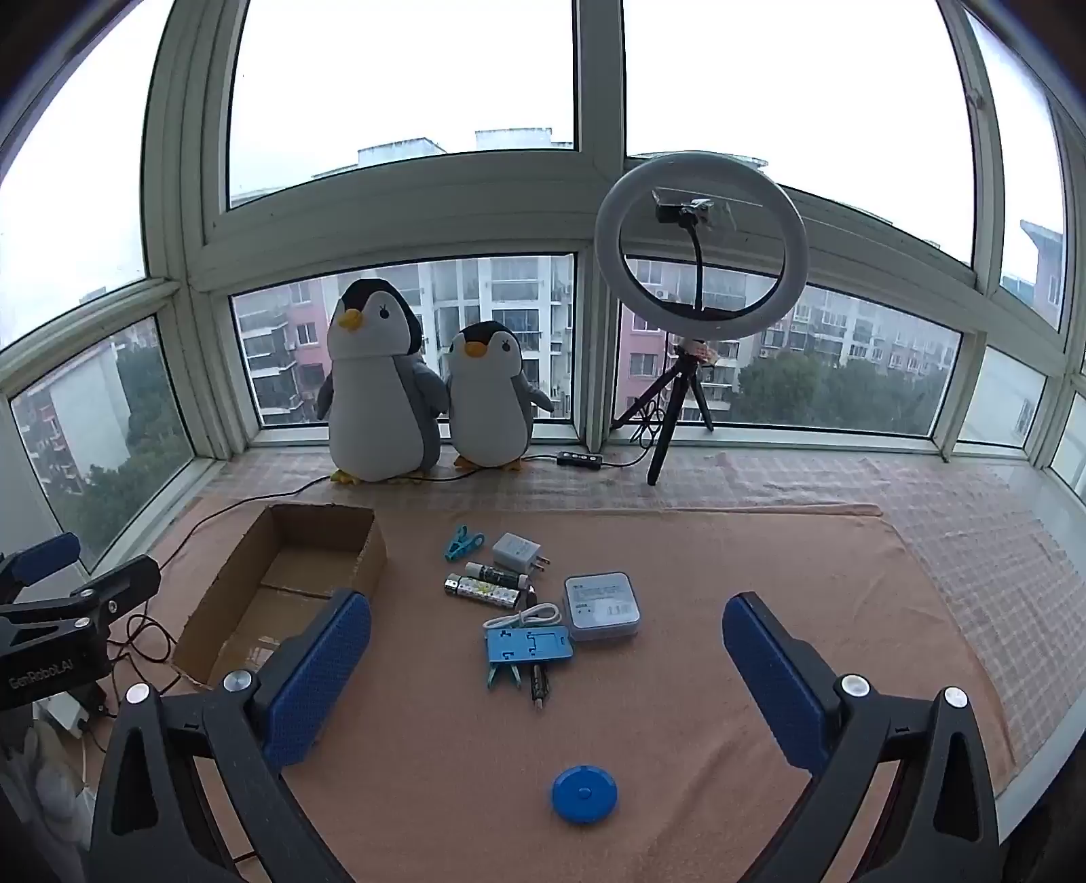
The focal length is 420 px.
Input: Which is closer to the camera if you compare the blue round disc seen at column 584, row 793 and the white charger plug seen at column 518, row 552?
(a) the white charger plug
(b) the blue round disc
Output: b
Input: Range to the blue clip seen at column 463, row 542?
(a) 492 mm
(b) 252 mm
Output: a
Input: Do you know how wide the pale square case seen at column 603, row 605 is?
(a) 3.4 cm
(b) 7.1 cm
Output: b
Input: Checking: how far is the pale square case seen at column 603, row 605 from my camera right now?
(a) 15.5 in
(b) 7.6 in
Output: a
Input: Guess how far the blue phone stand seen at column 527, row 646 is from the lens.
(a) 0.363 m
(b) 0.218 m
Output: a
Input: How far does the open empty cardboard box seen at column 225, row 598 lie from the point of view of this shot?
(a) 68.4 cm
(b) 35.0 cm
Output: b
